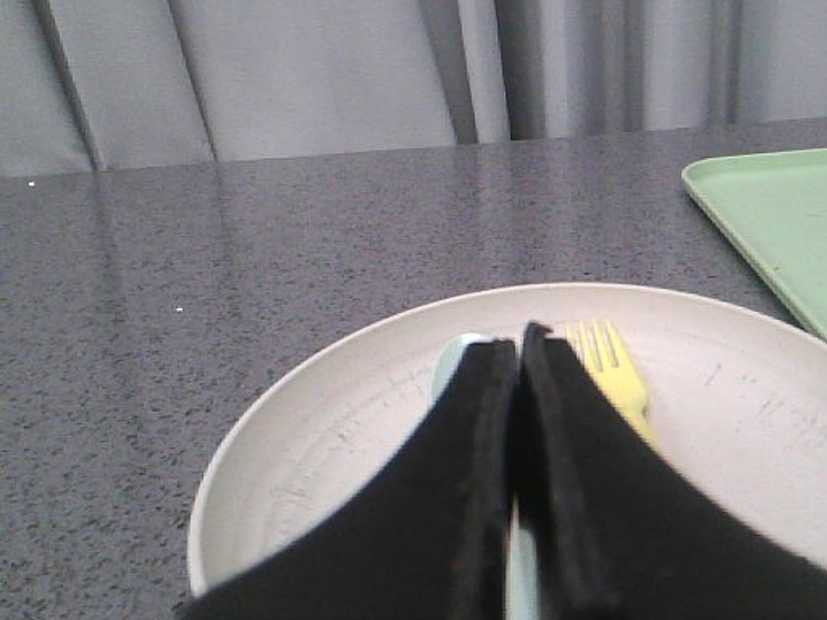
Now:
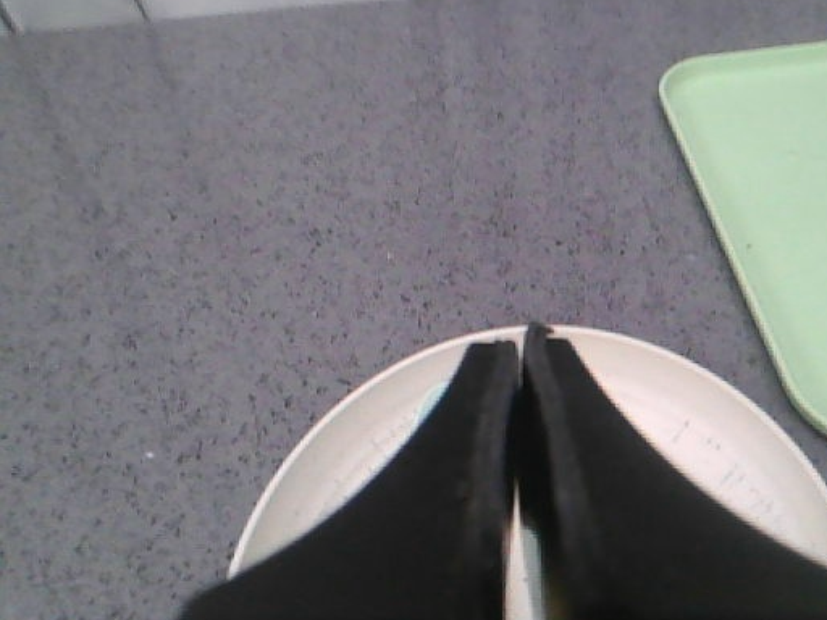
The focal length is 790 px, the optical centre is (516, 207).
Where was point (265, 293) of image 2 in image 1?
[295, 307]
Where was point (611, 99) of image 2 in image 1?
[637, 192]
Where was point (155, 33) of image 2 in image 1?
[223, 167]
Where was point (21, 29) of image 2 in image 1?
[104, 167]
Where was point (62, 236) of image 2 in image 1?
[108, 277]
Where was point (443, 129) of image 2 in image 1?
[477, 212]
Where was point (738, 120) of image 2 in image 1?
[760, 199]
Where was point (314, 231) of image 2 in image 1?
[348, 270]
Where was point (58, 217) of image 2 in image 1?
[108, 267]
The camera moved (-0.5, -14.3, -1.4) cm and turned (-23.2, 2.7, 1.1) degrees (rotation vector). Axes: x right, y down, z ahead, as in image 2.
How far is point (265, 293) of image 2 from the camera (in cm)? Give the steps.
Same point in image 1: (295, 307)
Lens distortion: small
Without the rotation = (295, 307) rotated by (23.2, -2.7, -1.1) degrees = (245, -15)
Parallax in y = -15 − 293 = -308 px
Pixels from centre = -15 − 207 = -222 px
Depth = (focal length × move down − pixels from centre × move ahead) / parallax = (790 × (-14.3) − (-222) × (-1.4)) / (-308) = (-11297 − 310.8) / (-308) = -11607.8 / (-308) = 37.7 cm
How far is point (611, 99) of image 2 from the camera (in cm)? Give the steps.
Same point in image 1: (637, 192)
Lens distortion: small
Without the rotation = (637, 192) rotated by (23.2, -2.7, -1.1) degrees = (605, -151)
Parallax in y = -151 − 99 = -250 px
Pixels from centre = -151 − 207 = -358 px
Depth = (focal length × move down − pixels from centre × move ahead) / parallax = (790 × (-14.3) − (-358) × (-1.4)) / (-250) = (-11297 − 501.2) / (-250) = -11798.2 / (-250) = 47.2 cm
